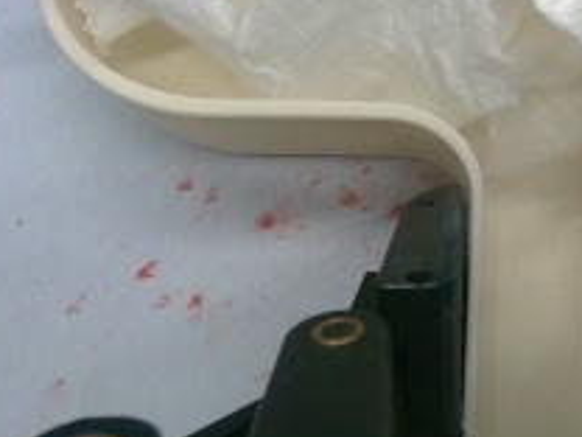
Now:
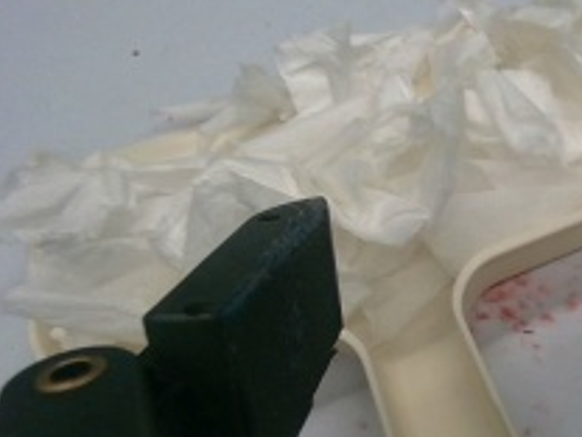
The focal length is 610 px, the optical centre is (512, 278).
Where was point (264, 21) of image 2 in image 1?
out of view
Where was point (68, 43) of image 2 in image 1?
out of view
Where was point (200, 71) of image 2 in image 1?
out of view
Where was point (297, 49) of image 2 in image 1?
out of view
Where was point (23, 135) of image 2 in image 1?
out of view
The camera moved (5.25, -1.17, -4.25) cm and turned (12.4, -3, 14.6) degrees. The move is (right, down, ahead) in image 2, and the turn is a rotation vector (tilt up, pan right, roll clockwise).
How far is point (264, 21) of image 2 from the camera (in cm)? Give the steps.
Same point in image 1: out of view, so can't triangulate
Estimated depth ≈ 23.1 cm
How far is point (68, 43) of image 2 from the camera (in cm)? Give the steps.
Same point in image 1: out of view, so can't triangulate
Estimated depth ≈ 23.3 cm
